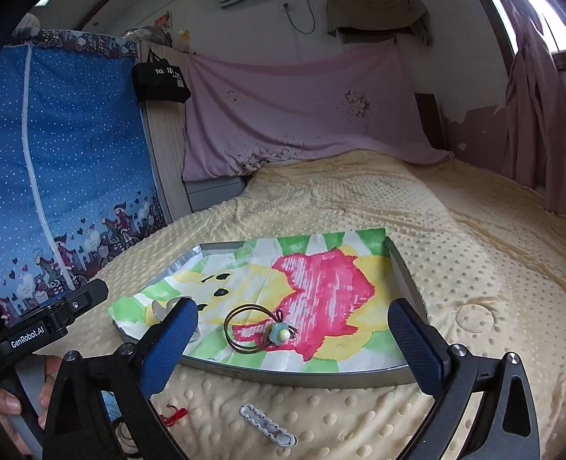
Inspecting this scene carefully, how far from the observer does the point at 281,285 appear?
320mm

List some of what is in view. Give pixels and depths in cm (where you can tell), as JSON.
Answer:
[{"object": "white clip", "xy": [267, 425], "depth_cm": 13.1}, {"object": "flower hair tie", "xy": [259, 332]}]

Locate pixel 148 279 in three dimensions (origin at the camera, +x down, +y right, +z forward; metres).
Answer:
(0.091, -0.254, 0.375)

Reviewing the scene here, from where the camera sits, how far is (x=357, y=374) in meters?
0.135

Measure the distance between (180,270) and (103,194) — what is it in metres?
0.798

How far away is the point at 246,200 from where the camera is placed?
84.4 centimetres

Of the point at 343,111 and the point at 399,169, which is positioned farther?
the point at 343,111

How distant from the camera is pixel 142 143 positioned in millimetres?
1050

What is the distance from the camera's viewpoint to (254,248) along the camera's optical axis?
1.317ft

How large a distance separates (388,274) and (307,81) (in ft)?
5.387

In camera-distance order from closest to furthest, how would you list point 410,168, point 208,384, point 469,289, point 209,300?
point 208,384, point 469,289, point 209,300, point 410,168

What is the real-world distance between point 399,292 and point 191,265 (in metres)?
0.345

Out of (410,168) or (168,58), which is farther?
(168,58)

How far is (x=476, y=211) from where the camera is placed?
531 millimetres

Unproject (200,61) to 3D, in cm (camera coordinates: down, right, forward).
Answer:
(-142.3, -70.7, 147.6)

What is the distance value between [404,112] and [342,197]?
1198mm

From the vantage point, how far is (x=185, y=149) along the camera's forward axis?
1.498m

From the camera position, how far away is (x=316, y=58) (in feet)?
4.632
